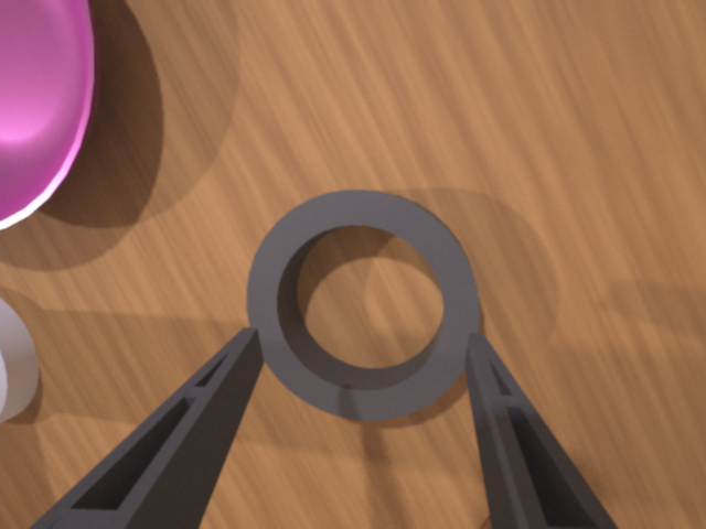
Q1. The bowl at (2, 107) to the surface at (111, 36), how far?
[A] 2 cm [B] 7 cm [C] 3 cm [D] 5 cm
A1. B

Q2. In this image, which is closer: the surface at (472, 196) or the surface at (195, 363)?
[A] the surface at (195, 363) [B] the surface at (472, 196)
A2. B

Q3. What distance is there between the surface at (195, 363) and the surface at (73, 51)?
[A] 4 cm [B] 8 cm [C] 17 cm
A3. C

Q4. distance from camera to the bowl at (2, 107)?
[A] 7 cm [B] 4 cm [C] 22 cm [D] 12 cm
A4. C

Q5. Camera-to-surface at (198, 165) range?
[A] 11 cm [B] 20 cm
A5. B

